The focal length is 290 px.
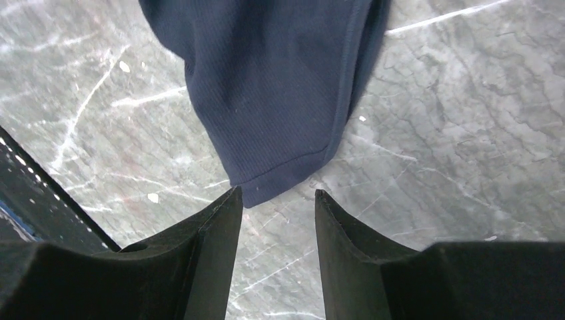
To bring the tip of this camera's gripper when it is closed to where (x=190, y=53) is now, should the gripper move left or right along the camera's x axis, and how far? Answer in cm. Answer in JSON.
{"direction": "left", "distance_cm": 5.2}

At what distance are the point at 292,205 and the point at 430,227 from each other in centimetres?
10.4

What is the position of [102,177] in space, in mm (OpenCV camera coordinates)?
(-159, 16, 247)

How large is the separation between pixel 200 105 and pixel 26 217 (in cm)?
24.2

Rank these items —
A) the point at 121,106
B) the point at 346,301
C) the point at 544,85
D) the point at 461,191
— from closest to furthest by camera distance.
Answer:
the point at 346,301, the point at 544,85, the point at 461,191, the point at 121,106

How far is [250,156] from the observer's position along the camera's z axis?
191 mm

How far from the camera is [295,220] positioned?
229 mm

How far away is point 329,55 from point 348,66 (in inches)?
0.51

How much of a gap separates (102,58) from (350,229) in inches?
8.44

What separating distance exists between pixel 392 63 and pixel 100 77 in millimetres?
206

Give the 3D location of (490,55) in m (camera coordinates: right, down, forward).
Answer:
(0.117, -0.059, 0.165)

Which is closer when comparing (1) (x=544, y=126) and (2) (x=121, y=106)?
(1) (x=544, y=126)

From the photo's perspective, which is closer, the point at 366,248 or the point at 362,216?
the point at 366,248

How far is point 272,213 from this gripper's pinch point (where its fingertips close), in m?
0.085

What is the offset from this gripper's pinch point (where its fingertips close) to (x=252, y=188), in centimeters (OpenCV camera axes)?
(-1.8, 0.1, 4.7)

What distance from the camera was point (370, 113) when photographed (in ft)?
0.619

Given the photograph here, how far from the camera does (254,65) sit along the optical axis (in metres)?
0.176

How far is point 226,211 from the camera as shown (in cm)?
11.1

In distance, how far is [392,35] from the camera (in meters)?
0.170

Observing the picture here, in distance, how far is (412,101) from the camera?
182 mm

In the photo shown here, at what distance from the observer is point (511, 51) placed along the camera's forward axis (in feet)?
0.534

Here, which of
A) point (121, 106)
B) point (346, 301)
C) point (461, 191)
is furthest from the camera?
point (121, 106)

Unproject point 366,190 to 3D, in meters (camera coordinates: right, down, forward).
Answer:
(0.057, 0.023, 0.209)

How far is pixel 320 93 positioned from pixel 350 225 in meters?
0.110

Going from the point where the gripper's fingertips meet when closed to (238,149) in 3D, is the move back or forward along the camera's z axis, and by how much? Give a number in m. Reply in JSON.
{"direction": "forward", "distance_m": 0.040}

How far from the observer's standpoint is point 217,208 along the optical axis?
11.1 centimetres

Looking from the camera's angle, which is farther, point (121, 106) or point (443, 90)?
point (121, 106)
